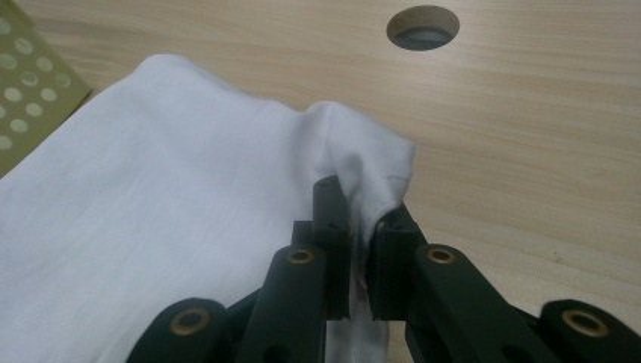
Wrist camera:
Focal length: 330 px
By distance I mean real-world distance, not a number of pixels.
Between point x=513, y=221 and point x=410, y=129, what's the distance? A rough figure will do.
approximately 73 millimetres
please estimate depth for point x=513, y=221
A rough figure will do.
approximately 155 millimetres
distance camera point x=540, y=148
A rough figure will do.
approximately 170 millimetres
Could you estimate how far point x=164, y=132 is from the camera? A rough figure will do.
approximately 213 millimetres
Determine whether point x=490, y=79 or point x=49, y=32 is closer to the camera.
point x=490, y=79
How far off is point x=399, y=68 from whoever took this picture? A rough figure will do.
approximately 218 millimetres
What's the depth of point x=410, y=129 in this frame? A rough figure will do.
approximately 193 millimetres
